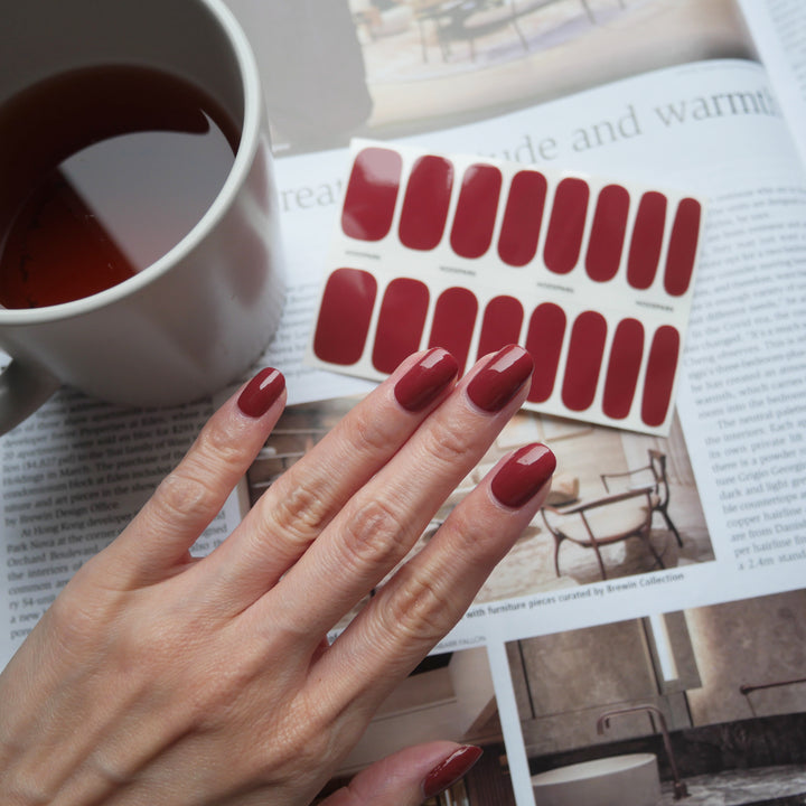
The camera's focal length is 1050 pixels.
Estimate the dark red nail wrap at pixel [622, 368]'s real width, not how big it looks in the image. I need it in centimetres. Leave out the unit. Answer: 0.7
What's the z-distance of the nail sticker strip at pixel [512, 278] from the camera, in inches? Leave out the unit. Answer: 9.4
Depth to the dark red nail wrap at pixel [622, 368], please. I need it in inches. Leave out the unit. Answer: 9.3
